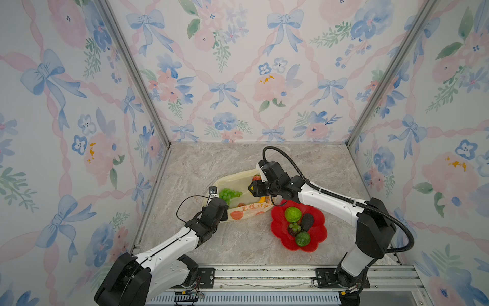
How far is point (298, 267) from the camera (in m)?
0.79
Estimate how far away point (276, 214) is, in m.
0.91
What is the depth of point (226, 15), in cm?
75.4
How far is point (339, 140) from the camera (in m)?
1.27
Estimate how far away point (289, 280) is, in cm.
76.3
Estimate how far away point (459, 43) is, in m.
0.62
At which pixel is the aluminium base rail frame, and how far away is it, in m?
(268, 284), 0.743 m
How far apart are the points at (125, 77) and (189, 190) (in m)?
0.60
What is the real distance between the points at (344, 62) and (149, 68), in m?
0.92
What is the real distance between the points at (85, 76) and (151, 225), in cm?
64.1
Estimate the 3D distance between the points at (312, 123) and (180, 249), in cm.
97.8
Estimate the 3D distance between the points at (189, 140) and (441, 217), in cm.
126.0
